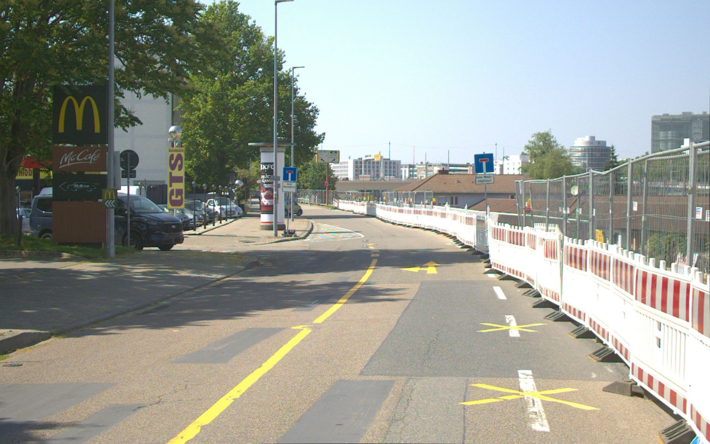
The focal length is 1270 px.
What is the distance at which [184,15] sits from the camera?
114 ft

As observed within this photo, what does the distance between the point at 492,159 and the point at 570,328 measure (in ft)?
78.4

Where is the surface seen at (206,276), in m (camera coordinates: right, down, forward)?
(-3.11, 1.26, 26.96)

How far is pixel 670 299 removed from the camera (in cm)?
901

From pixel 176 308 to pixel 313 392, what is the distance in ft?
31.1

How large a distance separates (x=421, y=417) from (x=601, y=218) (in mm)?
8743

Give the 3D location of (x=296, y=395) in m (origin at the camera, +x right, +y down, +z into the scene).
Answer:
(-0.45, 1.40, 10.09)

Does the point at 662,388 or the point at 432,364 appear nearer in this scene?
the point at 662,388

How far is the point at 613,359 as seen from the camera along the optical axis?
39.7ft

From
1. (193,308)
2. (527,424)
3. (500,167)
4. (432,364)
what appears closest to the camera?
(527,424)

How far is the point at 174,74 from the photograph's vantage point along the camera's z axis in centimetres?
3638

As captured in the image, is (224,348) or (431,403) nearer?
(431,403)

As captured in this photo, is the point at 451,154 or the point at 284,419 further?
the point at 451,154

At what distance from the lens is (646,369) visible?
9884 millimetres

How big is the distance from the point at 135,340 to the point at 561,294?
21.1 ft

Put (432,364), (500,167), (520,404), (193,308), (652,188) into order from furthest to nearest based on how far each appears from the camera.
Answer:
(500,167) > (193,308) > (652,188) > (432,364) > (520,404)

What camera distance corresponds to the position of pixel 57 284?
23.3m

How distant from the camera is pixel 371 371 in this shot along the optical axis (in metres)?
11.5

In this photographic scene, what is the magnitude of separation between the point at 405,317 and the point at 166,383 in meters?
6.54

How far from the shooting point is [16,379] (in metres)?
11.4

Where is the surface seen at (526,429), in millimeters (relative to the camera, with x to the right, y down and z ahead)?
(1167, 1412, 8506)

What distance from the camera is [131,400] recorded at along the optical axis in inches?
393

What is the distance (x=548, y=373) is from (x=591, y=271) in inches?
149
